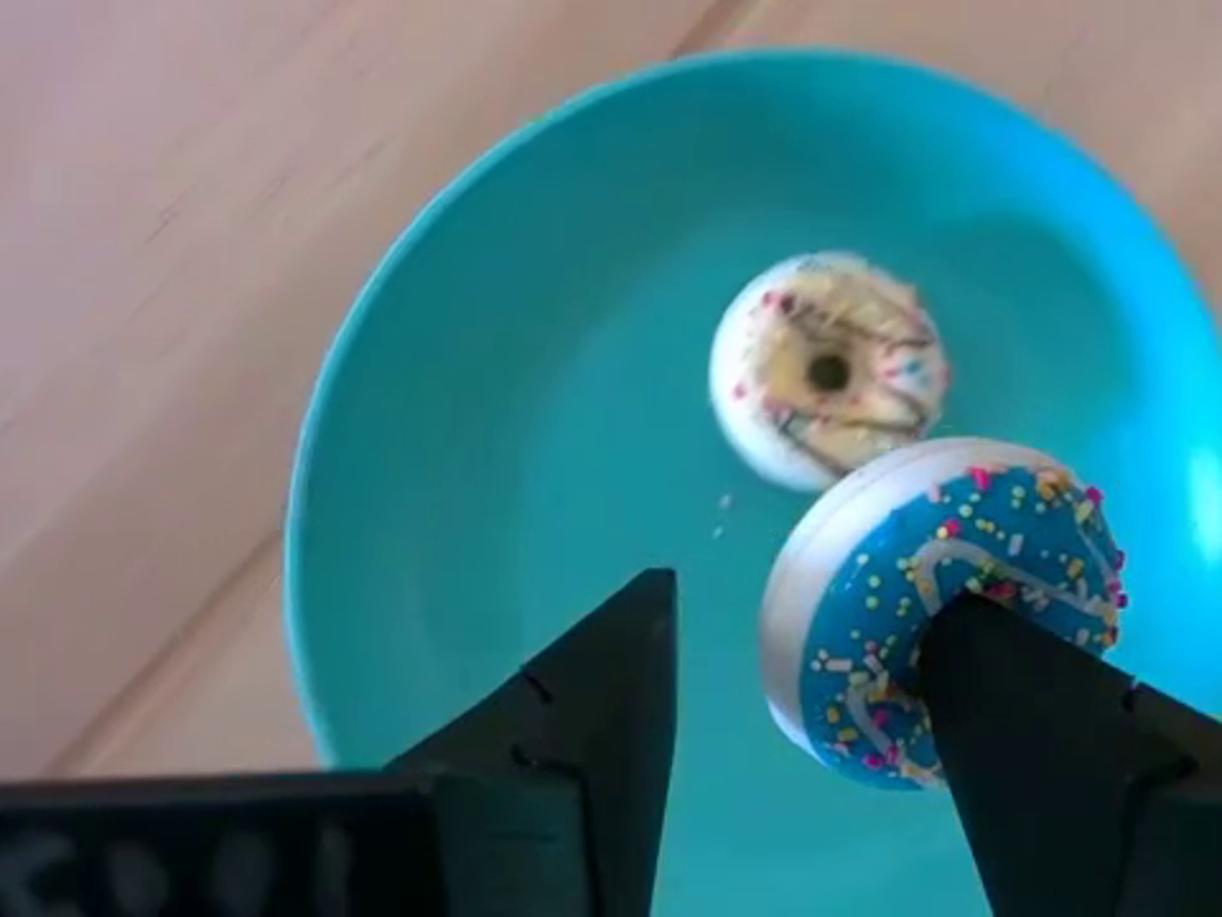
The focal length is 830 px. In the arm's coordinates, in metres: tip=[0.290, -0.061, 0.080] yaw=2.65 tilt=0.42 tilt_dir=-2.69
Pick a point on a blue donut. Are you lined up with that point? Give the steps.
Blue donut: pixel (877, 592)
Spot straight below the gripper: (811, 608)
Error right in the picture ≈ 0.000 m
Error up in the picture ≈ 0.006 m
Picture right, in the arm's axes = (cos(yaw), sin(yaw)) = (cos(2.65), sin(2.65)) = (-0.882, 0.472)
Picture up, in the arm's axes = (-sin(yaw), cos(yaw)) = (-0.472, -0.882)
Move = error right × picture right + error up × picture up = 0.000 × (-0.882, 0.472) + 0.006 × (-0.472, -0.882) = (-0.003, -0.005) m
New position = tip + move = (0.290, -0.061) + (-0.003, -0.005) = (0.287, -0.066) m
Distance to move = √((-0.003)² + (-0.005)²) = 0.006 m
Lined up (within 0.02 m)? 0.006 < 0.02, so yes
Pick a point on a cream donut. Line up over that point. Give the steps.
Cream donut: pixel (833, 368)
Spot straight below the gripper: (811, 608)
Error right in the picture ≈ 0.023 m
Error up in the picture ≈ 0.037 m
Picture right, in the arm's axes = (cos(yaw), sin(yaw)) = (cos(2.65), sin(2.65)) = (-0.882, 0.472)
Picture up, in the arm's axes = (-sin(yaw), cos(yaw)) = (-0.472, -0.882)
Move = error right × picture right + error up × picture up = 0.023 × (-0.882, 0.472) + 0.037 × (-0.472, -0.882) = (-0.038, -0.022) m
New position = tip + move = (0.290, -0.061) + (-0.038, -0.022) = (0.252, -0.083) m
Distance to move = √((-0.038)² + (-0.022)²) = 0.044 m
Already lined up (within 0.02 m)? 0.044 ≥ 0.02, so no
